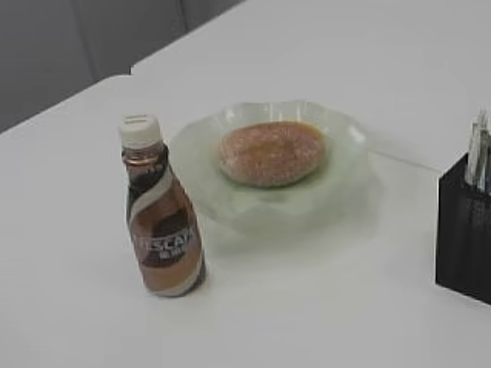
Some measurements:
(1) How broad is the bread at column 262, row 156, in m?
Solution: Approximately 0.068 meters
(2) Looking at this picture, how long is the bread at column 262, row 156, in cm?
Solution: Approximately 11.1 centimeters
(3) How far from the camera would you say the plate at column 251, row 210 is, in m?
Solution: Approximately 0.768 meters
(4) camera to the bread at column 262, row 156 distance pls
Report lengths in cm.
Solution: Approximately 78.6 centimeters
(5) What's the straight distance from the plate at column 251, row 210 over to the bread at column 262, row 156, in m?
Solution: Approximately 0.061 meters
